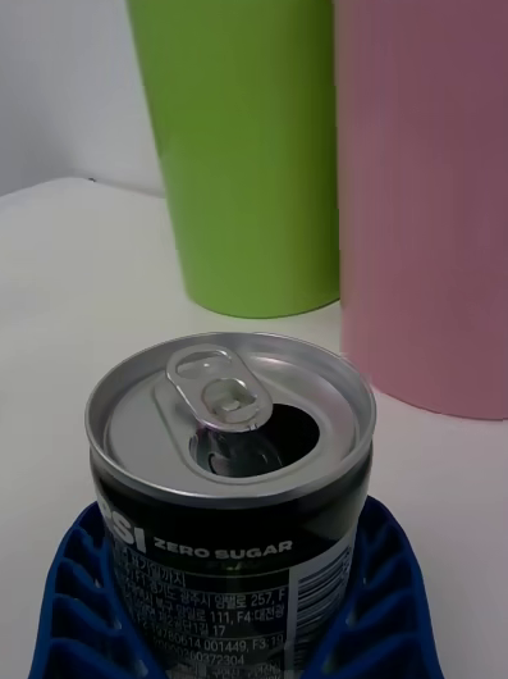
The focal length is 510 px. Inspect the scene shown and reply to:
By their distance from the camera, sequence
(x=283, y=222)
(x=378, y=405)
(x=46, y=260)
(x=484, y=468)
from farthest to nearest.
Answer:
(x=46, y=260) → (x=283, y=222) → (x=378, y=405) → (x=484, y=468)

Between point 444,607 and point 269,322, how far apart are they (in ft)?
0.748

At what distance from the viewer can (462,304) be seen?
24.3cm

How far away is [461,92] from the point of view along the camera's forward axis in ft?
0.634

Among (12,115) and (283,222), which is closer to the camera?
(283,222)

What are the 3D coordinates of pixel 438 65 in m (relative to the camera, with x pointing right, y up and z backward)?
(0.070, 0.104, -0.192)

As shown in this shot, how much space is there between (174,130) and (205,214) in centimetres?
5.8

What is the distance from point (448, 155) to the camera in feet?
0.684

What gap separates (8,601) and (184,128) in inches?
10.83

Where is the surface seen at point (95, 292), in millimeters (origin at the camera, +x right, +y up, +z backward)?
(-143, 42, -447)

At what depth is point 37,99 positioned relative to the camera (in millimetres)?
740

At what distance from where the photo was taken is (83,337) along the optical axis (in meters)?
0.384

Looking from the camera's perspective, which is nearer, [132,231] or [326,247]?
[326,247]

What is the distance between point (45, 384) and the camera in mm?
338

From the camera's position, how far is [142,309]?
414mm

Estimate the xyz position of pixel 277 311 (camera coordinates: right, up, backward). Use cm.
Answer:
(1.7, 2.1, -38.0)

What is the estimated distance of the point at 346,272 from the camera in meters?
0.292

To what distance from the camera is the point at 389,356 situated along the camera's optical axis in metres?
0.285

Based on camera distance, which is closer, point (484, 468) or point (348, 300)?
point (484, 468)

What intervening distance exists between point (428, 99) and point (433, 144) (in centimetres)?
1.8

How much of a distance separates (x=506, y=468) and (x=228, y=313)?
0.218 metres

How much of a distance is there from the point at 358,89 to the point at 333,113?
0.298 ft

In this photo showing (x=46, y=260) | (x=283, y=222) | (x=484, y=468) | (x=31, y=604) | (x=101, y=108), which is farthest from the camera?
(x=101, y=108)
